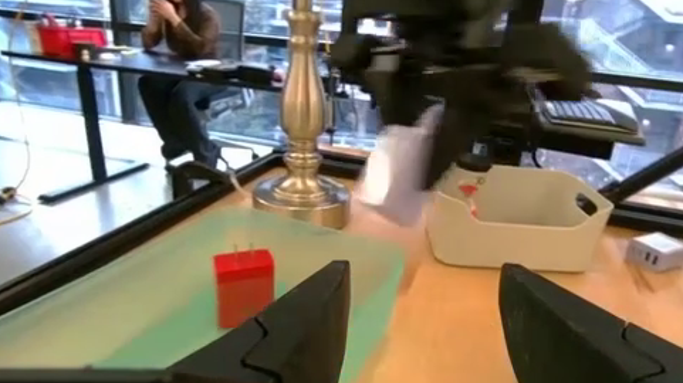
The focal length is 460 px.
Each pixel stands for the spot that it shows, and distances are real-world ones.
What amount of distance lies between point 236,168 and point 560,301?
25.79 inches

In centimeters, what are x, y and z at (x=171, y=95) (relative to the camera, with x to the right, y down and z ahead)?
(-101.2, -57.2, 285.4)

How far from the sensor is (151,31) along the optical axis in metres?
2.946

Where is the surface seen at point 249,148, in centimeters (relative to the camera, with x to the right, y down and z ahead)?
(-66.7, -31.5, 344.9)

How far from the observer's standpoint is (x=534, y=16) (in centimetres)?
56.4

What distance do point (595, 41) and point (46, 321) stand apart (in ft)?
11.292

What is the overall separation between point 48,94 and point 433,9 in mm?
4336

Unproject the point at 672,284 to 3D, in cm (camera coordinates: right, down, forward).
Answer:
(37.5, 10.6, 48.6)

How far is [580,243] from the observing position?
1.581 feet

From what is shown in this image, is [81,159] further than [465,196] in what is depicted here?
Yes

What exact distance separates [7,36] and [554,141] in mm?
4326

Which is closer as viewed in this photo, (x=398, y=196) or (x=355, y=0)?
(x=355, y=0)

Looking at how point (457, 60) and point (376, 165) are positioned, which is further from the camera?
point (376, 165)

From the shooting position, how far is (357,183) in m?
0.740

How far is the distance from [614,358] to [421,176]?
0.803ft

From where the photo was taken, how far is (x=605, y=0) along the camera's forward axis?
286.9 cm

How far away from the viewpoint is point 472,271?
19.42 inches

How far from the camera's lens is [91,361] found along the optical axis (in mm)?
345

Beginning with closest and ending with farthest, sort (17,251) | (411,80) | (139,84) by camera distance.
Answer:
(411,80) < (17,251) < (139,84)

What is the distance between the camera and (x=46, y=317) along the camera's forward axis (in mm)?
314

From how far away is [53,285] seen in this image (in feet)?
1.394

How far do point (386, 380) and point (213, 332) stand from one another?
0.480ft

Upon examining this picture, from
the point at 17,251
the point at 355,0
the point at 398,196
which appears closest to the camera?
the point at 355,0
